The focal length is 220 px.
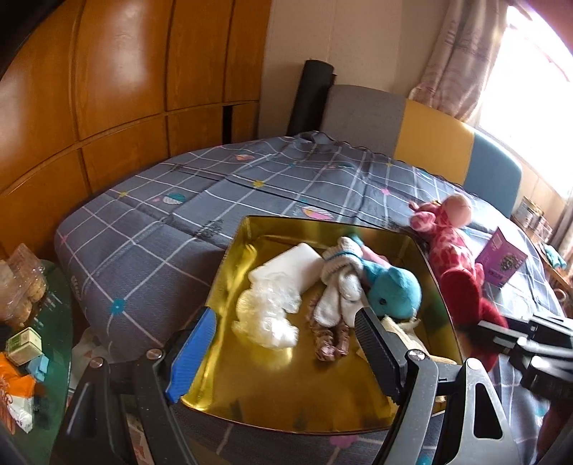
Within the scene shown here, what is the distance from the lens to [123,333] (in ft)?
0.688

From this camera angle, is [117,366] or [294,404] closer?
[117,366]

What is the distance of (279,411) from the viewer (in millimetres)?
172

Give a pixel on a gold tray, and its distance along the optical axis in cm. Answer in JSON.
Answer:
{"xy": [272, 400], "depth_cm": 18.0}

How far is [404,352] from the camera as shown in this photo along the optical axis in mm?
73

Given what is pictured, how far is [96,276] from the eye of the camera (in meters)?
0.259

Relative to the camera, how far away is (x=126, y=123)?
1.694 feet

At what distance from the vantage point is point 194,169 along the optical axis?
0.583 m

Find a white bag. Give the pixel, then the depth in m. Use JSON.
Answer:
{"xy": [265, 314], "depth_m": 0.212}

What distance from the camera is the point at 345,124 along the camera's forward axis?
891 mm

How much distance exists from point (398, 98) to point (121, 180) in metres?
1.214

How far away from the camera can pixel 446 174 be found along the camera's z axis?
76.6cm

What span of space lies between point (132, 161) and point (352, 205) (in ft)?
2.487

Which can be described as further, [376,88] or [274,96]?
[274,96]

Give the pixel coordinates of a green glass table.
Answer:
(53, 340)

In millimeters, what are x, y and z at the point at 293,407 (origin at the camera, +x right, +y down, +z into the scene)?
(9, 155, 176)

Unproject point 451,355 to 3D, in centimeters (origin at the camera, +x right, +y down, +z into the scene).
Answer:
(19.0, 12.0, 17.6)

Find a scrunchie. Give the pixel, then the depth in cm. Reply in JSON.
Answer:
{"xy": [329, 340], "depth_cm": 22.1}

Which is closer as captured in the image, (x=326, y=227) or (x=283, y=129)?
(x=326, y=227)

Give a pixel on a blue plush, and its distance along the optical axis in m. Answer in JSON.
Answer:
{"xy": [394, 289], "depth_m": 0.221}

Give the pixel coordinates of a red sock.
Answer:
(465,296)

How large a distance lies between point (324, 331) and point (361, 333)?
0.133 m

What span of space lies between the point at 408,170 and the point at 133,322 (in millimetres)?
889
